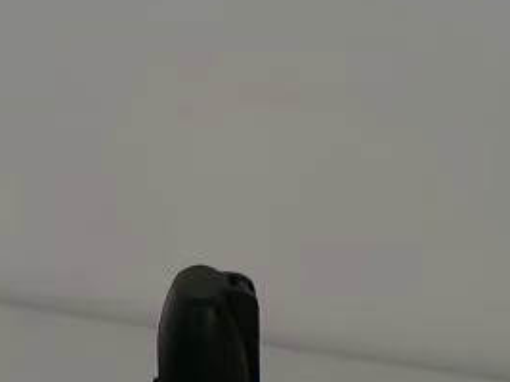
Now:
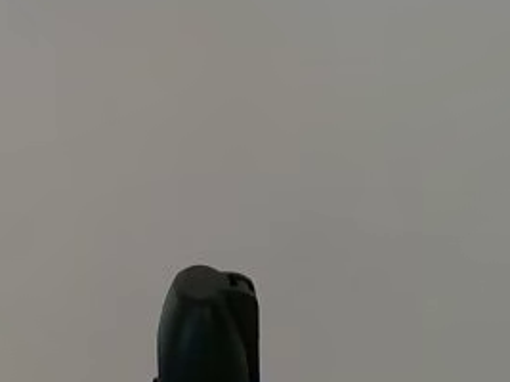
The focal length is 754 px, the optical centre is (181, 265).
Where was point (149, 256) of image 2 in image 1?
out of view
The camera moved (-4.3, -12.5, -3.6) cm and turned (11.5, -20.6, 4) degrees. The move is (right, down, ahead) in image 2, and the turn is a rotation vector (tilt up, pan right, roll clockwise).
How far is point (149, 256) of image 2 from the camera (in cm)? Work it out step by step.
Match in image 1: out of view, so can't triangulate
Depth ~ 61.7 cm
